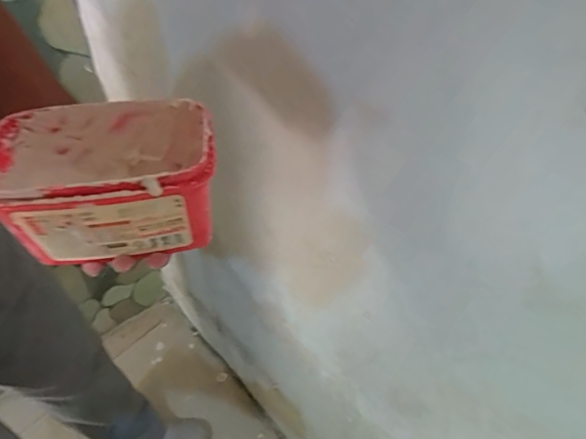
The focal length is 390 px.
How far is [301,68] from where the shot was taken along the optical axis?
14.85 inches

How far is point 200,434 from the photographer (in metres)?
1.034

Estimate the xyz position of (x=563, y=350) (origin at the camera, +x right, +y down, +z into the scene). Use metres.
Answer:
(0.213, 0.104, 0.317)

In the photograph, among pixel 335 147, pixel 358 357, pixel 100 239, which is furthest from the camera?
pixel 358 357

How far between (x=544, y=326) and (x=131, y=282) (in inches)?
46.95

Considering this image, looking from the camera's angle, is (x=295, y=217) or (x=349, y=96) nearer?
(x=349, y=96)

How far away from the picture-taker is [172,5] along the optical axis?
0.493 m

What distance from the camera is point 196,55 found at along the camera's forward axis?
496 millimetres

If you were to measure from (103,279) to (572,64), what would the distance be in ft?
3.991

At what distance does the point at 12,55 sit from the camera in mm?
347

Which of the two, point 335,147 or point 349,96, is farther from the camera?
point 335,147

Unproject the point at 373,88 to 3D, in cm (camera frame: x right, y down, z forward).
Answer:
(6.6, -10.7, 32.2)

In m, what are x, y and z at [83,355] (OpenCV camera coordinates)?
(-0.401, 0.261, 0.733)

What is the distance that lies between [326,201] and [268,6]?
0.686 ft

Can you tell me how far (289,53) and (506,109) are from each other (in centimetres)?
20.6

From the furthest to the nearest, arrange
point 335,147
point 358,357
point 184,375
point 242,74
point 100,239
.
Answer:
point 184,375, point 358,357, point 242,74, point 335,147, point 100,239

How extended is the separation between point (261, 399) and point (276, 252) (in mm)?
669

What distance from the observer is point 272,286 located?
26.32 inches

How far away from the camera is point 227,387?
3.866 feet

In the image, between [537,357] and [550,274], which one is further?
[537,357]

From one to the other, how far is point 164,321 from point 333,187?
42.75 inches

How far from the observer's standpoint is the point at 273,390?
94.3 cm

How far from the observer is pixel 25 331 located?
1.791 feet
